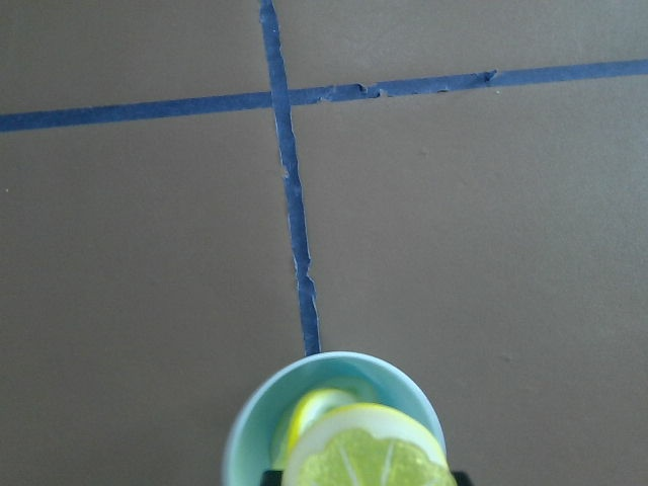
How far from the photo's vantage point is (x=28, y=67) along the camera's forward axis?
259mm

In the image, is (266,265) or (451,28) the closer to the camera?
(266,265)

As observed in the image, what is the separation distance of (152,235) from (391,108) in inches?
6.07

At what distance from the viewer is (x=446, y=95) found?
28.2cm

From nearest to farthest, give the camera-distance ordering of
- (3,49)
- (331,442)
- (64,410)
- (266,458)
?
1. (331,442)
2. (266,458)
3. (64,410)
4. (3,49)

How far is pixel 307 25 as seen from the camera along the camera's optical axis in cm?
27.9

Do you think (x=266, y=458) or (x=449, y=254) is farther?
(x=449, y=254)

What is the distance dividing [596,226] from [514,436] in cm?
13.2

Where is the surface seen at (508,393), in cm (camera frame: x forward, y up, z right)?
(26.0, -8.5, 10.2)

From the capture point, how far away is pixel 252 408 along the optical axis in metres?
0.200

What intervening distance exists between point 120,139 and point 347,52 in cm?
14.0

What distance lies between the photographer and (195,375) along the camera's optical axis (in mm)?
245

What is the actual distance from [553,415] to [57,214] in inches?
11.53

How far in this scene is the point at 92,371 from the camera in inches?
9.47

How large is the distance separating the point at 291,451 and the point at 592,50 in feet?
1.000

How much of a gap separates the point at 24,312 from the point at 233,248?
4.37 inches

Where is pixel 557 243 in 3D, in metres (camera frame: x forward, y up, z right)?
(0.276, -0.001, 0.137)

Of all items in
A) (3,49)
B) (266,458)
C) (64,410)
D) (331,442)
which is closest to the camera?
(331,442)

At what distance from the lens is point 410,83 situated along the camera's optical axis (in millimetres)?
281

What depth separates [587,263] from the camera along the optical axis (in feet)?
0.905

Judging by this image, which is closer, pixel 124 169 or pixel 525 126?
pixel 124 169

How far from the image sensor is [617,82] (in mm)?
295

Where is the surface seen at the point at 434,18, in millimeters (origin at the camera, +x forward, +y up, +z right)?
(289, 137, 68)
